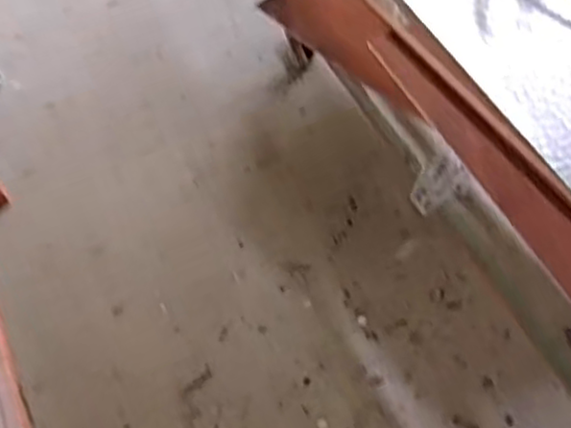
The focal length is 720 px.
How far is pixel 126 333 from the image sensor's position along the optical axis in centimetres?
189.4

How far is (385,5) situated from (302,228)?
33.55 inches

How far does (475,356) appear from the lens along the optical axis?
165.5 cm

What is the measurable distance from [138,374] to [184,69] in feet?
3.345

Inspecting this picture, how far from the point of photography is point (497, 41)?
1161mm

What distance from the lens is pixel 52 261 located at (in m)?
2.086

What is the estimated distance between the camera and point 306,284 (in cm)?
187.3

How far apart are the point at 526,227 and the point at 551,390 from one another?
29.78 inches

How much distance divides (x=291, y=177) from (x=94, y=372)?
28.77 inches

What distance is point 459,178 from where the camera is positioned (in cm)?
110.6

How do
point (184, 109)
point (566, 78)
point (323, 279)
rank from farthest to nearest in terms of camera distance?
point (184, 109)
point (323, 279)
point (566, 78)

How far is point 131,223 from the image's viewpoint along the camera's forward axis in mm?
2131

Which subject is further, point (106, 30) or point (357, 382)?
point (106, 30)

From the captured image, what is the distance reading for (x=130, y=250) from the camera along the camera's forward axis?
206.4 cm

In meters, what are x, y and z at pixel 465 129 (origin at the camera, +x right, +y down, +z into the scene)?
(0.268, -0.126, 1.047)

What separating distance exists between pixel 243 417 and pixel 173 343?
0.896 ft

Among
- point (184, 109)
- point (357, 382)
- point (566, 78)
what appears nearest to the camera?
point (566, 78)

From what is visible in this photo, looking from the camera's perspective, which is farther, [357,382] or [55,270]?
[55,270]

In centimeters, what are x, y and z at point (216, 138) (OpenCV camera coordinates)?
(-20.1, -22.6, 224.1)

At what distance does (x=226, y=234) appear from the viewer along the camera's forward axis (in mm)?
2012

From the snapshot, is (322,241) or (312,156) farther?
(312,156)

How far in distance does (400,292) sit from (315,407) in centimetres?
36.5

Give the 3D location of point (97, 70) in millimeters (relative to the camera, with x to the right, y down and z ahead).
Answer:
(-605, -470, 2504)
